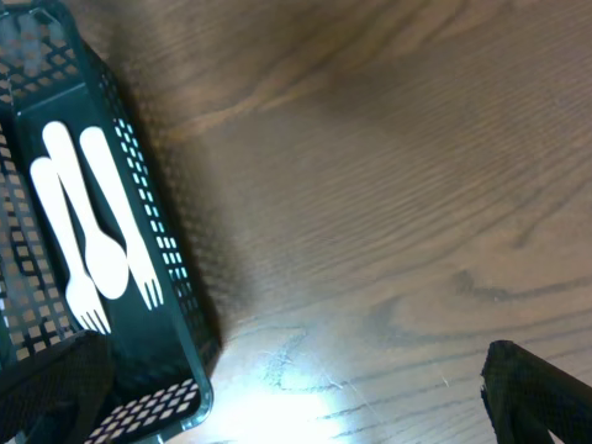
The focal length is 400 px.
1. gripper has to go right for the black basket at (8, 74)?
no
2. Determine the axial distance between the fingertips and the black basket. Measure in cm. A rough figure will do.
25 cm
